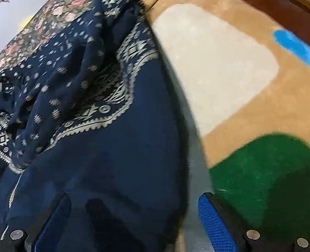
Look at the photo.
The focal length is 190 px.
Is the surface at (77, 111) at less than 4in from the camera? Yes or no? No
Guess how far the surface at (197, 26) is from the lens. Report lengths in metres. The camera is 0.188m from the surface at (197, 26).
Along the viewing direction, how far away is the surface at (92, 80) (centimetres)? The surface at (92, 80) sits about 20.8cm away.
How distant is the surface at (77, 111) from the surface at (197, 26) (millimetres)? They're about 165mm apart.
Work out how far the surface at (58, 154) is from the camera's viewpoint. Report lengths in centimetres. Its depth is about 15.9cm.
